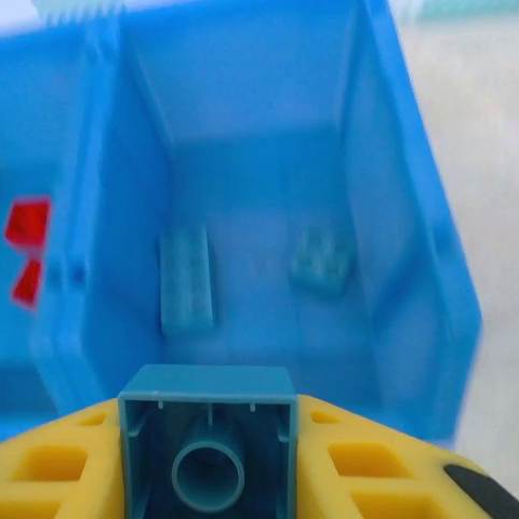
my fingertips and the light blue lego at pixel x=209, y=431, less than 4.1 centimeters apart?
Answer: Yep.
